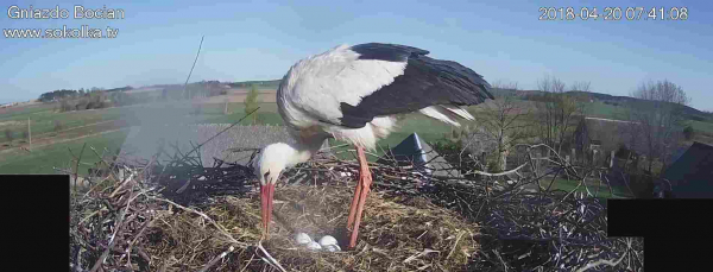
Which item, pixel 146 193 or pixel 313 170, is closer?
pixel 146 193

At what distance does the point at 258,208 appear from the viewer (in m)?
1.66

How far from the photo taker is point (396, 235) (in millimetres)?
1426

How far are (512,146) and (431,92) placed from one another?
771 mm

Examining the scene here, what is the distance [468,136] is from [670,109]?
0.75m

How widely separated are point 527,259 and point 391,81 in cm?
60

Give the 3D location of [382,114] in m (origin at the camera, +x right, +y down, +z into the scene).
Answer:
(0.07, -0.06, 1.41)

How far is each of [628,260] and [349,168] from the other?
1.05 m

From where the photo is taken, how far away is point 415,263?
124 centimetres

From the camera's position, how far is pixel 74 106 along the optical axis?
5.87ft

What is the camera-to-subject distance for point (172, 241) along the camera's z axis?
1.33 m

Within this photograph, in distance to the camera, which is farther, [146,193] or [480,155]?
[480,155]

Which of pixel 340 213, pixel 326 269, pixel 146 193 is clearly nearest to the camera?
pixel 326 269

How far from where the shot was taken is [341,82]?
1.34 meters

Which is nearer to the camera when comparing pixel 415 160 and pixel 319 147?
pixel 319 147

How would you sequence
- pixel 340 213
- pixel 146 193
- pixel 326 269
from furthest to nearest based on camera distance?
1. pixel 340 213
2. pixel 146 193
3. pixel 326 269

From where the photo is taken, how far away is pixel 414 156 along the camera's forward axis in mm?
2033

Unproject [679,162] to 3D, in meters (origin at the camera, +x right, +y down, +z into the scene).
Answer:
(1.16, 0.09, 1.79)

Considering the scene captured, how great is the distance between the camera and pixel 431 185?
1.78 metres

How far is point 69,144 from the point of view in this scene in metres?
1.71

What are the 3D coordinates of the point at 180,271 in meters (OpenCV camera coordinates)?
(-0.43, 0.33, 1.21)

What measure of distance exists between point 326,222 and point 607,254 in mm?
853

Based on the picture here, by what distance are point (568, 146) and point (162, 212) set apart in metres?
1.47
